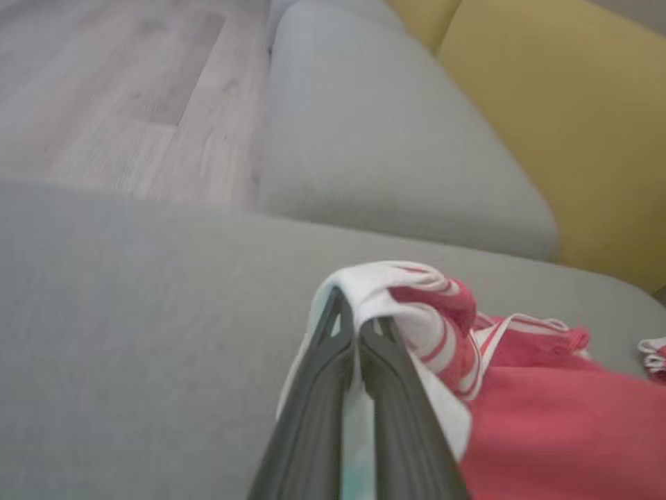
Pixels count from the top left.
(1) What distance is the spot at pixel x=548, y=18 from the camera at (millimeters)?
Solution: Approx. 844 millimeters.
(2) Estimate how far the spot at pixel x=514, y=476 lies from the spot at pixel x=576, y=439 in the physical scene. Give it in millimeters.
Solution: Approx. 49 millimeters.
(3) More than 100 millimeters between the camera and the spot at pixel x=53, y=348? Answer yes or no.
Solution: Yes.
